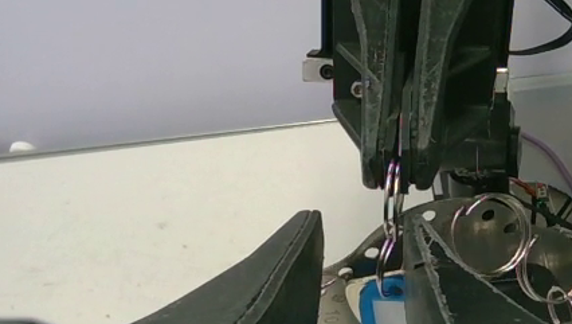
<question>Estimate depth: the point at 328,104.</question>
<answer>0.886m</answer>
<question>Seen from the camera, which is farther off, the point at 283,219 or the point at 222,144?</question>
<answer>The point at 222,144</answer>
<question>How far into the scene is the point at 130,131, counting from the camera?</question>
<answer>0.958m</answer>
<question>Under 0.47m from the camera, the point at 269,214?</question>
<answer>No</answer>
<question>Can you tell how far the point at 437,61 is from the camera?</question>
<answer>0.156m</answer>
<question>The point at 269,214 and the point at 328,104: distance?</question>
<answer>0.260m</answer>
<question>Camera distance of the point at 224,67?</question>
<answer>0.872m</answer>
